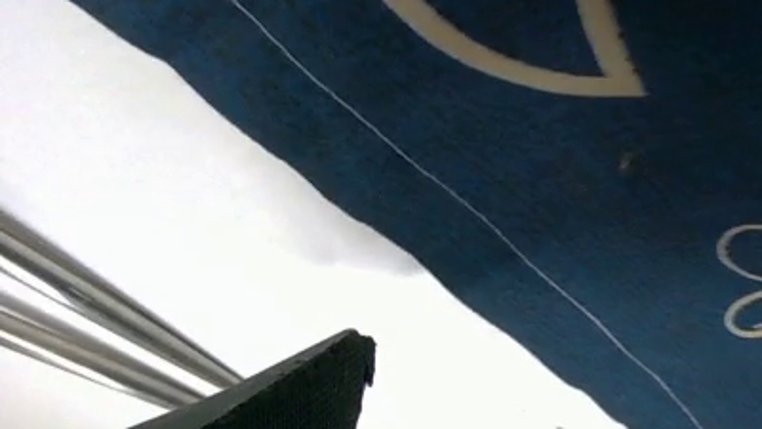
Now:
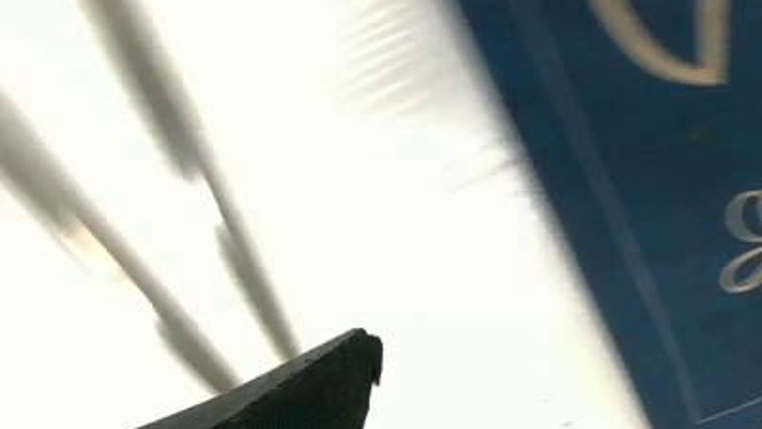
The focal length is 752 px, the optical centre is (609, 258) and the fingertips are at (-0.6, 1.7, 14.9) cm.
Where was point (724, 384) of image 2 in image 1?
[748, 420]
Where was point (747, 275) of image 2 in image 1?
out of view
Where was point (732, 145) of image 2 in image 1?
[699, 172]
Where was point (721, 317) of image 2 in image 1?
[732, 361]
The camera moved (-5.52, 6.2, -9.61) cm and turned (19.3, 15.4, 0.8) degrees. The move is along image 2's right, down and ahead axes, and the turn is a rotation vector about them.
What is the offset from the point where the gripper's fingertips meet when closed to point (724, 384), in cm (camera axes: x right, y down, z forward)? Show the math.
Match in image 1: (748, 420)
Lens distortion: small
Corrected for the turn = (748, 420) rotated by (-19.3, -15.4, -0.8) degrees = (552, 714)
Disparity in y = 714 - 384 = 330 px
Pixels from centre = 714 - 258 = 456 px
Depth = (focal length * move down - pixels from centre * move ahead) / disparity = (752 * 6.2 - 456 * (-9.61)) / 330 = (4662.4 - (-4382.16)) / 330 = 9044.56 / 330 = 27.4 cm
Right of the camera = (x - centre x) * depth / focal length = (724 - 609) * 27.4 / 752 = 4.2 cm
Down from the camera = (y - centre y) * depth / focal length = (384 - 258) * 27.4 / 752 = 4.6 cm
Offset = (right, down, depth) - fingertips = (4.2, 4.6, 27.4) - (-0.6, 1.7, 14.9) = (4.8, 2.9, 12.5) cm
If I closed now, would that point be between the fingertips? no
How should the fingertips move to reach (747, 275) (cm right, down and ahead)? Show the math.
Match in image 1: out of view, so can't triangulate
Estimated depth ~ 25.0 cm
Right of the camera = (x - centre x) * depth / focal length = (747 - 609) * 25.0 / 752 = 4.6 cm
Down from the camera = (y - centre y) * depth / focal length = (275 - 258) * 25.0 / 752 = 0.6 cm
Offset = (right, down, depth) - fingertips = (4.6, 0.6, 25.0) - (-0.6, 1.7, 14.9) = (5.2, -1.1, 10.1) cm
If I closed now, would that point be between the fingertips? no
